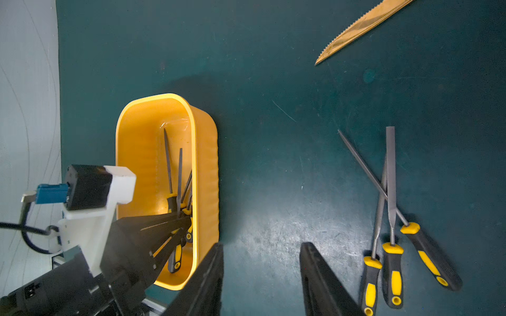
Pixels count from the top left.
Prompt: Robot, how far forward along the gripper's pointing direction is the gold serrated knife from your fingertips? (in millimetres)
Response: Approx. 195 millimeters.

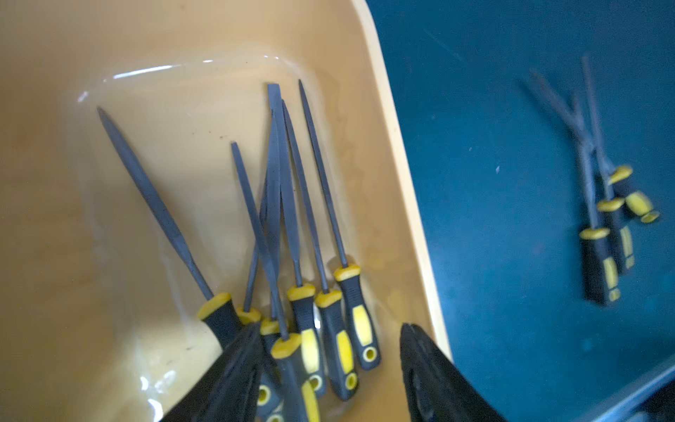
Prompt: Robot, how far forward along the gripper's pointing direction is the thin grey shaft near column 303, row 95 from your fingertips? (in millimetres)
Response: Approx. 101 millimeters.

